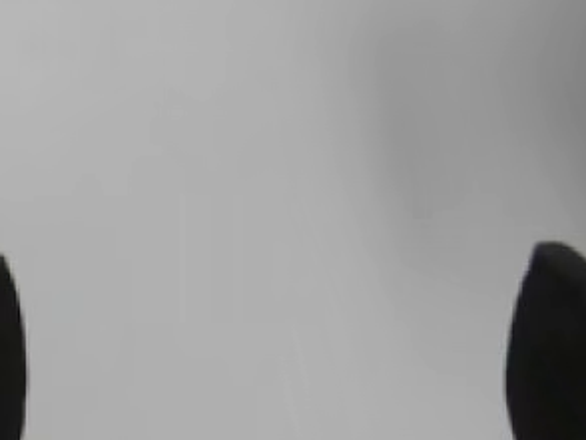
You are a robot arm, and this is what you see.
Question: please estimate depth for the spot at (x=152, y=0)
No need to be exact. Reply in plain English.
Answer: It's about 32 centimeters away.

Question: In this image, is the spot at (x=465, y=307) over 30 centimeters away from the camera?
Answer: Yes

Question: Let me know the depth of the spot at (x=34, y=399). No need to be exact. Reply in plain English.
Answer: Around 36 centimeters.

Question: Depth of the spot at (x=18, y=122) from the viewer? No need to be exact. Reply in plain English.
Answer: 33 centimeters.

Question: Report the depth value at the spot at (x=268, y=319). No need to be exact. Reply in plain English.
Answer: Roughly 35 centimeters from the viewpoint.

